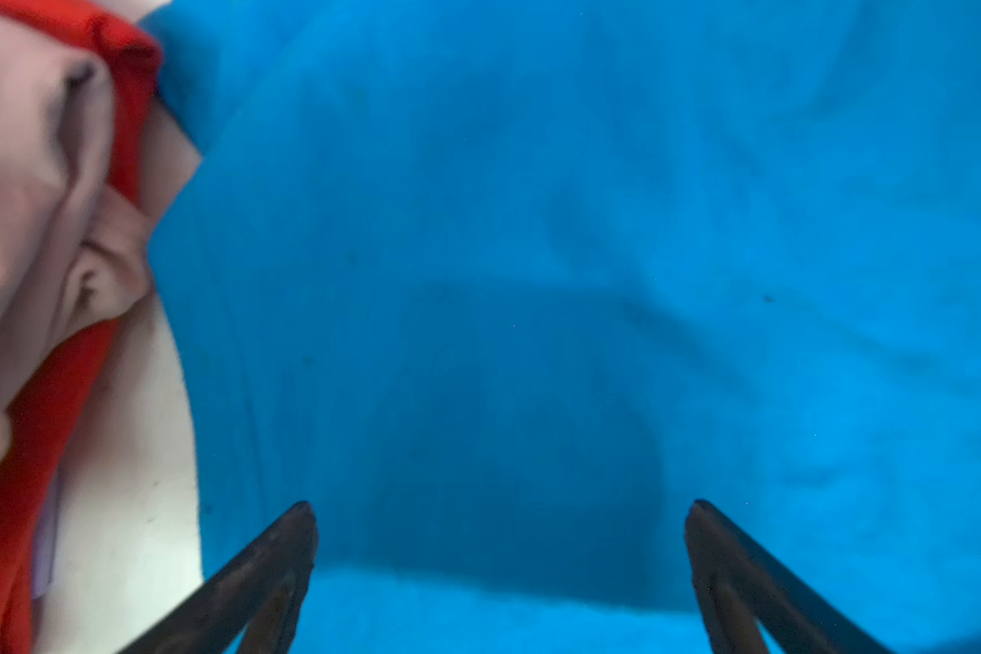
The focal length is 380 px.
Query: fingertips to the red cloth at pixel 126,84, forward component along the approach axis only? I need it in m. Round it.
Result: Only counting the approach direction, the red cloth at pixel 126,84 is forward of the fingertip plane by 0.06 meters.
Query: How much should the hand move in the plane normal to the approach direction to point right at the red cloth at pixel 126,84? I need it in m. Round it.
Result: Aligning the claw with the red cloth at pixel 126,84 in the end effector's frame takes 0.11 meters to the left and 0.09 meters up.
